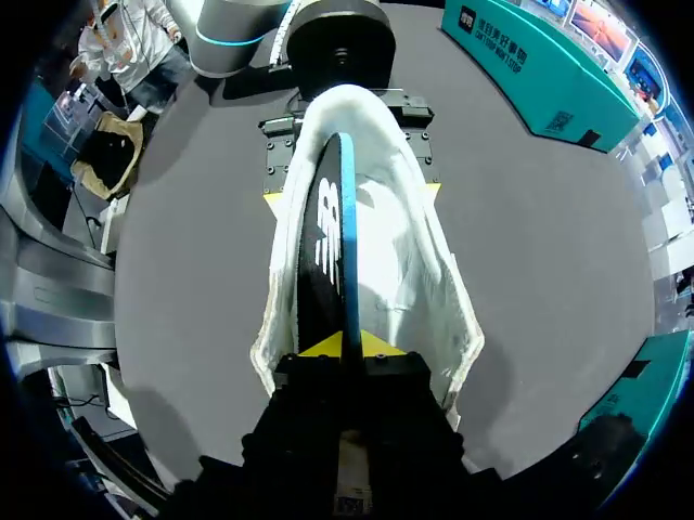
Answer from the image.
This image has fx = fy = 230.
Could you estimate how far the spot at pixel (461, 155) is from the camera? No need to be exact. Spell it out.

twenty-one centimetres

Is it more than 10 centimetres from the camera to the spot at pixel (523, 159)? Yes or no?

yes

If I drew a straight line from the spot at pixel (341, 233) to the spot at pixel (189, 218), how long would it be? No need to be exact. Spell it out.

twenty-one centimetres

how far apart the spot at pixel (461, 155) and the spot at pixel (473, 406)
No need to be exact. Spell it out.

twenty-five centimetres

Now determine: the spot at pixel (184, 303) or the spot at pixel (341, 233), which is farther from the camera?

the spot at pixel (184, 303)

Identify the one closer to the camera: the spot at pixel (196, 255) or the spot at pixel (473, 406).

the spot at pixel (473, 406)

